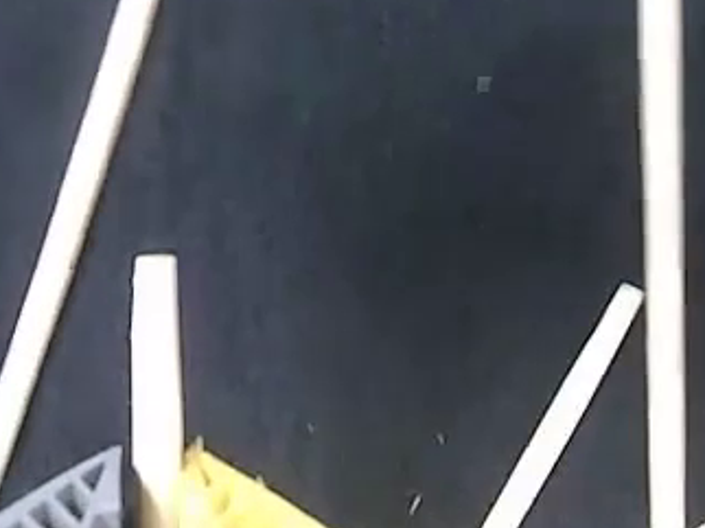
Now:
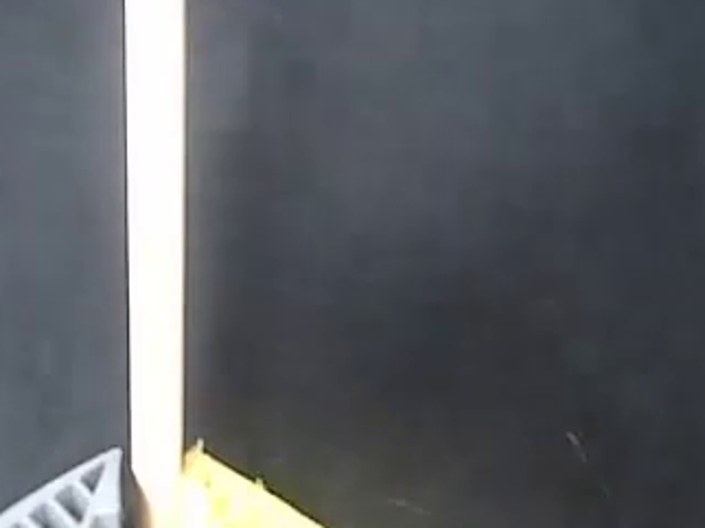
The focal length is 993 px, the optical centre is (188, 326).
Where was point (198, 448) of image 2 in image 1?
moved
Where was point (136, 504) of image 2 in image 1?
moved
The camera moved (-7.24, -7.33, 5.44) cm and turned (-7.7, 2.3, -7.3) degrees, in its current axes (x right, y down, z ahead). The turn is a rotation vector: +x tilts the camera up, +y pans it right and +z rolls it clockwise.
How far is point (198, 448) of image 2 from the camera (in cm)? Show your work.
In image 1: it moved, so can't triangulate
Depth ≈ 13.1 cm
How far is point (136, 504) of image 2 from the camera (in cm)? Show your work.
In image 1: it moved, so can't triangulate
Depth ≈ 12.3 cm
